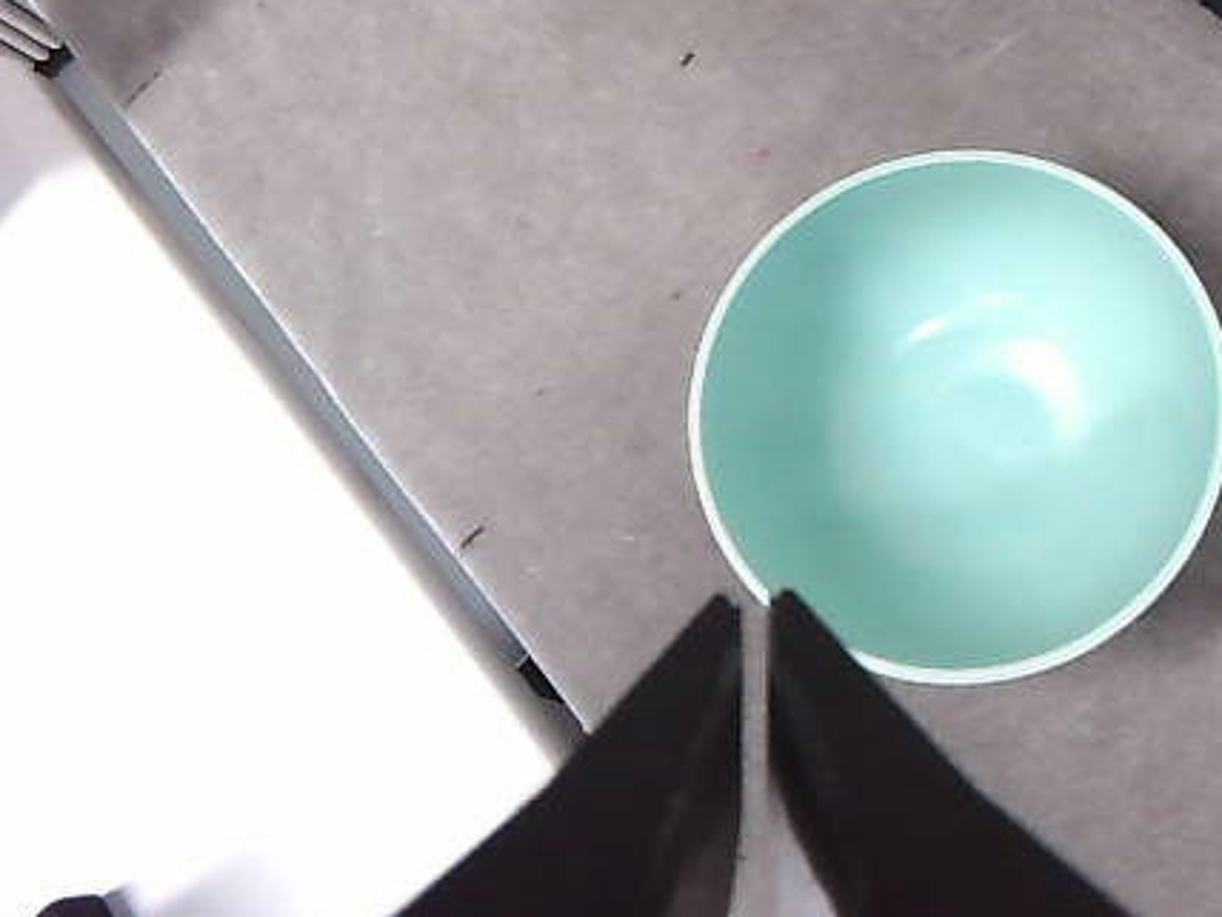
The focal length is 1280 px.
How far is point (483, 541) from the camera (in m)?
0.370
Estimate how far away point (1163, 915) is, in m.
0.289
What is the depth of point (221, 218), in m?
0.437
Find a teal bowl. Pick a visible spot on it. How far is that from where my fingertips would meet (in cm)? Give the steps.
Where the fingertips would meet: pixel (758, 637), depth ≈ 12.3 cm
Teal bowl: pixel (963, 395), depth ≈ 32.9 cm
Ahead = object depth − fingertip depth = 32.9 − 12.3 = 20.6 cm
Right of the fingertips ≈ 5.4 cm
Down from the fingertips ≈ -1.2 cm
Straight-line distance = √(ahead² + right² + down²) = √(20.6² + 5.4² + (-1.2)²) = 21.3 cm
